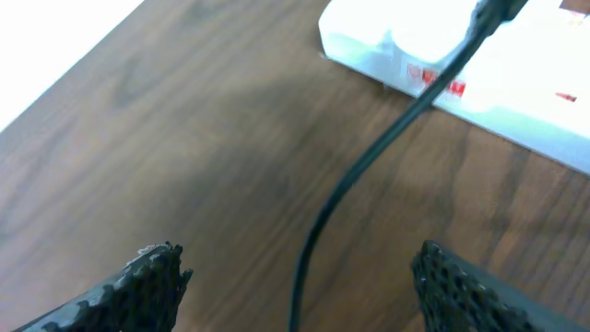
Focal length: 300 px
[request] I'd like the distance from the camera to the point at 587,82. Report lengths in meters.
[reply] 0.12
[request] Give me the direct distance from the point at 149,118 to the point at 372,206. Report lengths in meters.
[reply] 0.18
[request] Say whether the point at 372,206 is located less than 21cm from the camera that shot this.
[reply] yes
